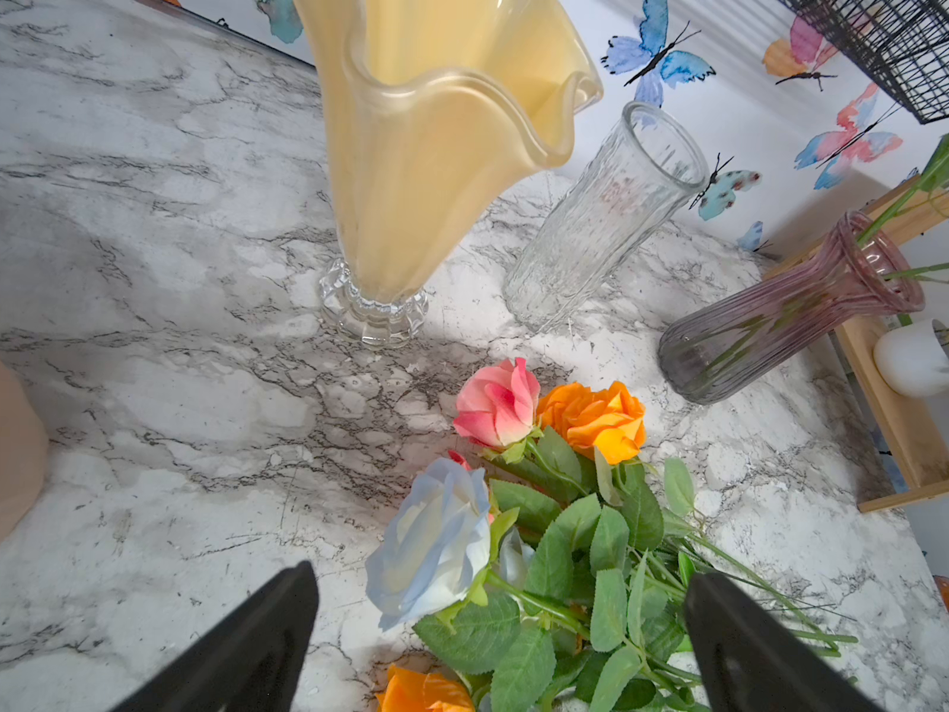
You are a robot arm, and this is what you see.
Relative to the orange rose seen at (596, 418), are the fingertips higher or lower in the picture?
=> The fingertips are lower in the picture.
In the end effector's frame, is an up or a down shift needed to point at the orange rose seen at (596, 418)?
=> For pointing at the orange rose seen at (596, 418), the required vertical shift in the end effector's frame is down.
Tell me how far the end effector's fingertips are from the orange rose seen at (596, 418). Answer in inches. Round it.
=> The fingertips are 8 inches from the orange rose seen at (596, 418).
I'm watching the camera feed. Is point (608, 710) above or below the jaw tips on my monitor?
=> In the picture, point (608, 710) is below the jaw tips.
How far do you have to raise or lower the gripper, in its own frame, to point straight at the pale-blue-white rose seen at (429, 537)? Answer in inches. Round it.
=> In gripper coordinates, the vertical correction needed to align with the pale-blue-white rose seen at (429, 537) is 3 inches down.
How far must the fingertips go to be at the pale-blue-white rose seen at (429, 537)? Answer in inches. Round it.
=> Looks like 4 inches.
